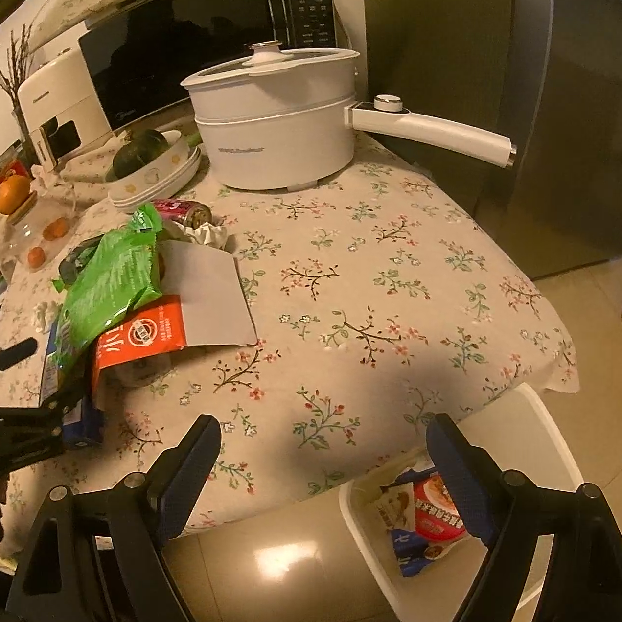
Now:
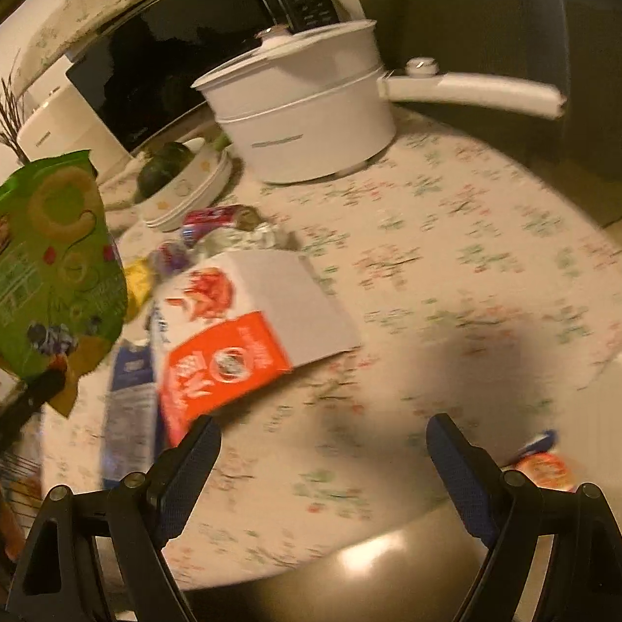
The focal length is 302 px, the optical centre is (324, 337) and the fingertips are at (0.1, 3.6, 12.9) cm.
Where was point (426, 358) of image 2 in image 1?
[322, 360]
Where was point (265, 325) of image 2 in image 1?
[180, 307]
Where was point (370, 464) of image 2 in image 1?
[258, 444]
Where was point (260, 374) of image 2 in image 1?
[161, 344]
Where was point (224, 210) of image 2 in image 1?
[182, 203]
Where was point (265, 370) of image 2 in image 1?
[166, 342]
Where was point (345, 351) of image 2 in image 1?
[254, 344]
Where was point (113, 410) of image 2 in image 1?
[50, 367]
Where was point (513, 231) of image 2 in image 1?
[433, 263]
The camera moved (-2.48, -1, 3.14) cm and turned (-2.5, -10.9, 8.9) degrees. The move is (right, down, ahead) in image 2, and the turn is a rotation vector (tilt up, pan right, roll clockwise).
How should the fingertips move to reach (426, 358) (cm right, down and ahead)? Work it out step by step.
Match in image 1: (322, 360)
Lens distortion: too large to triangulate
Depth by eye ~ 19.9 cm
Right of the camera ~ 7.0 cm
Down from the camera ~ 1.4 cm
From the fingertips = (right, down, depth) - fingertips = (7.0, 1.4, 19.9) - (0.1, 3.6, 12.9) = (6.9, -2.2, 7.0) cm
Is that point where the fingertips would close? no
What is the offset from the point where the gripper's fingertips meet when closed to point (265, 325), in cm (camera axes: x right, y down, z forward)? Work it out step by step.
Match in image 1: (180, 307)
Lens distortion: too large to triangulate
Depth by eye ~ 20.0 cm
Right of the camera = (x - centre x) * depth / focal length = (265 - 324) * 20.0 / 302 = -3.9 cm
Down from the camera = (y - centre y) * depth / focal length = (325 - 337) * 20.0 / 302 = -0.8 cm
From the fingertips = (right, down, depth) - fingertips = (-3.9, -0.8, 20.0) - (0.1, 3.6, 12.9) = (-4.0, -4.4, 7.1) cm
Is that point where the fingertips would close? no
